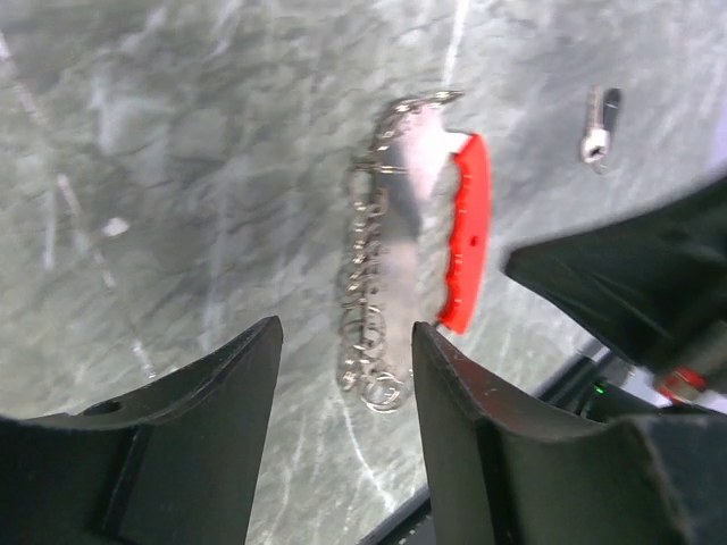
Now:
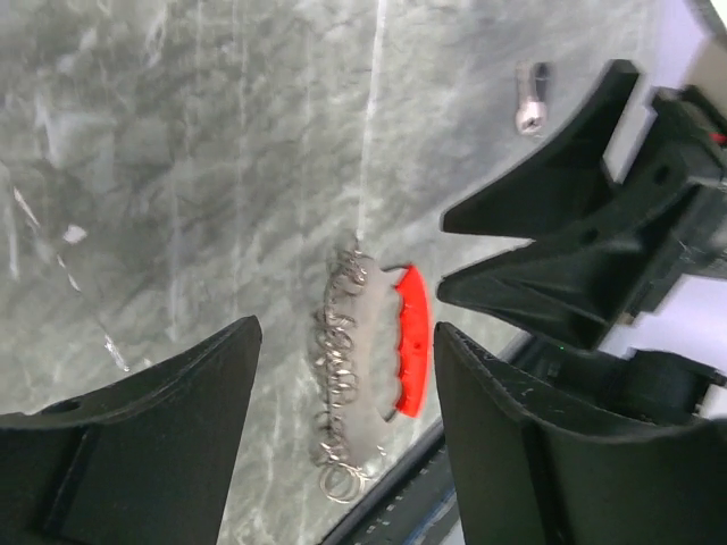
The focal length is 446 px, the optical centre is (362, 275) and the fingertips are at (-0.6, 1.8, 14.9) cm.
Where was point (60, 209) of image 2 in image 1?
[104, 199]
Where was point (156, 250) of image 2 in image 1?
[198, 251]
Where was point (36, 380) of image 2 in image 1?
[58, 380]
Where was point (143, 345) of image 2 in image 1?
[172, 352]
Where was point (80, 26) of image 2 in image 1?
[149, 5]
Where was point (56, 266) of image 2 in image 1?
[91, 259]
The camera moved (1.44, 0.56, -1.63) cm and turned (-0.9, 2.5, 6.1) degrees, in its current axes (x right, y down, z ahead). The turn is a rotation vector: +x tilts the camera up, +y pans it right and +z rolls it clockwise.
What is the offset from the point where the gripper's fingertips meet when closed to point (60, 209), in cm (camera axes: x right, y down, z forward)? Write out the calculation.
Match in image 1: (104, 199)
Lens distortion: small
With the camera's turn undone = (104, 199) rotated by (0.9, -2.5, -6.1) degrees = (69, 219)
Disparity in y = 219 − 209 = 10 px
Pixels from centre = 219 − 275 = -56 px
Depth = (focal length × move down − pixels from centre × move ahead) ÷ disparity = (446 × 0.56 − (-56) × (-1.63)) ÷ 10 = (249.76 − 91.28) ÷ 10 = 158.48 ÷ 10 = 15.8 cm
Right of the camera = (x − centre x) × depth ÷ focal length = (60 − 362) × 15.8 ÷ 446 = -10.7 cm
Down from the camera = (y − centre y) × depth ÷ focal length = (209 − 275) × 15.8 ÷ 446 = -2.3 cm
From the fingertips = (right, down, depth) − fingertips = (-10.7, -2.3, 15.8) − (-0.6, 1.8, 14.9) = (-10.1, -4.1, 0.9) cm
Would closing now pinch that exact spot? no
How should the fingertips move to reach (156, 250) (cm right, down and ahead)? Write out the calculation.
Match in image 1: (198, 251)
Lens distortion: small, but the parallax is too slight for a reliable depth
Estimated depth ≈ 17.9 cm
Right of the camera = (x − centre x) × depth ÷ focal length = (156 − 362) × 17.9 ÷ 446 = -8.3 cm
Down from the camera = (y − centre y) × depth ÷ focal length = (250 − 275) × 17.9 ÷ 446 = -1.0 cm
From the fingertips = (right, down, depth) − fingertips = (-8.3, -1.0, 17.9) − (-0.6, 1.8, 14.9) = (-7.7, -2.8, 3.0) cm
Would closing now pinch that exact spot? no
